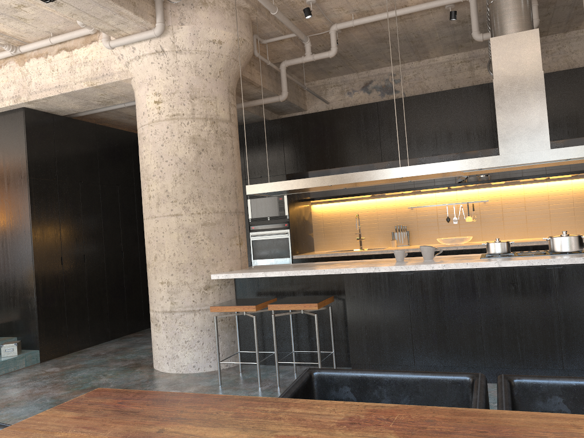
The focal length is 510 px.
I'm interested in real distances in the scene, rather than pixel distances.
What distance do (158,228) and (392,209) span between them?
4.14 meters

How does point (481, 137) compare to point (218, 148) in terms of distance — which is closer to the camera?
point (218, 148)

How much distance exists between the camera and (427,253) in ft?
15.0

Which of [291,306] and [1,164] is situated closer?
[291,306]

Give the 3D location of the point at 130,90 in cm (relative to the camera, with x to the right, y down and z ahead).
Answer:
(-182, -144, 568)

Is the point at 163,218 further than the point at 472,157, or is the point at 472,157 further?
the point at 472,157

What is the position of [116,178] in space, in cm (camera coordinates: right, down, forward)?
(-255, -59, 735)

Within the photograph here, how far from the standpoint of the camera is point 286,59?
6.89 metres

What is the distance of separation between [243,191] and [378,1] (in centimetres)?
342

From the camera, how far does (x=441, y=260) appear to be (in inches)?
175

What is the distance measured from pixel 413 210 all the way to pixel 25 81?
18.2ft

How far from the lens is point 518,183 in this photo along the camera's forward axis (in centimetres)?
730

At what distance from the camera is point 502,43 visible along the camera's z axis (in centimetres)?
417

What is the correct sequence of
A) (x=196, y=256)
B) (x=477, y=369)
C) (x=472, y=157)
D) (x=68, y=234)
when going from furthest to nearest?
(x=472, y=157) → (x=68, y=234) → (x=196, y=256) → (x=477, y=369)

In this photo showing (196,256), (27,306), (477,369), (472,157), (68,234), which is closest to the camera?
(477,369)

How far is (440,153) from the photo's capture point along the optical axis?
673cm

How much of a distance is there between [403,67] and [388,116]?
1399mm

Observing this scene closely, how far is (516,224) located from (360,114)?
9.10 feet

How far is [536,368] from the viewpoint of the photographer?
3.82m

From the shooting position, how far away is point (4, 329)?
241 inches

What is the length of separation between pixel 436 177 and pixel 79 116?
4810 millimetres

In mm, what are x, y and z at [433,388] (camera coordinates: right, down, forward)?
(517, 621, 1852)

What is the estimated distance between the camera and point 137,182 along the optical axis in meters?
7.78
